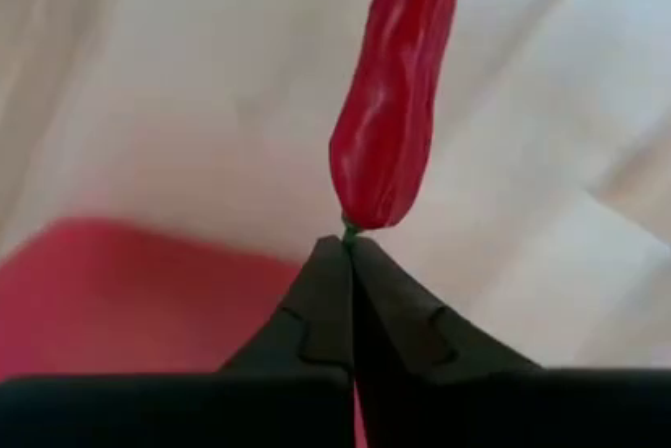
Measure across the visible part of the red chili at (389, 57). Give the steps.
Actual size ≈ 1.5 cm
Endpoints: (360, 52), (438, 66)
Apparent size = √((438 - 360)² + (66 - 52)²) = 79 px
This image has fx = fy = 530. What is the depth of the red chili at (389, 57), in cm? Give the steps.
Depth = focal length · actual size / apparent size = 530 · 1.5 / 79 = 10.1 cm
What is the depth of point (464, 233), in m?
0.15
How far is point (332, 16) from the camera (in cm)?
12.8
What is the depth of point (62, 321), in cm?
12.7
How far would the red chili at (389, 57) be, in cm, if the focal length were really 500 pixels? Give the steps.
Depth = focal length · actual size / apparent size = 500 · 1.5 / 79 = 9.5 cm
